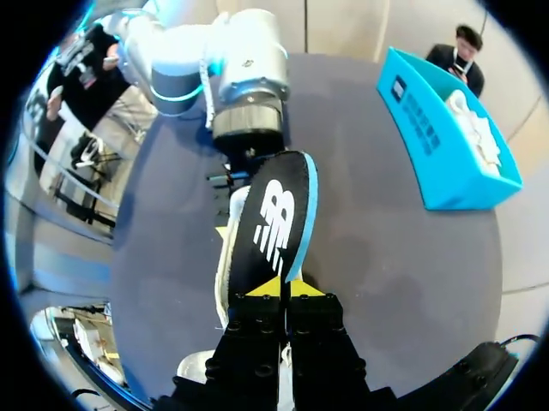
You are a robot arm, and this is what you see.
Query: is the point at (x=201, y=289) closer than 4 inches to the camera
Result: no
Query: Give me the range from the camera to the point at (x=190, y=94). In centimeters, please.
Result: 21.8
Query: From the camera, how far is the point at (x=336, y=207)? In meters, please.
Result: 0.264
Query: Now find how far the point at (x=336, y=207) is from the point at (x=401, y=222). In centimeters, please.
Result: 11.3
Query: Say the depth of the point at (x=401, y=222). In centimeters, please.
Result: 25.1
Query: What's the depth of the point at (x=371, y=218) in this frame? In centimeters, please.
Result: 25.6
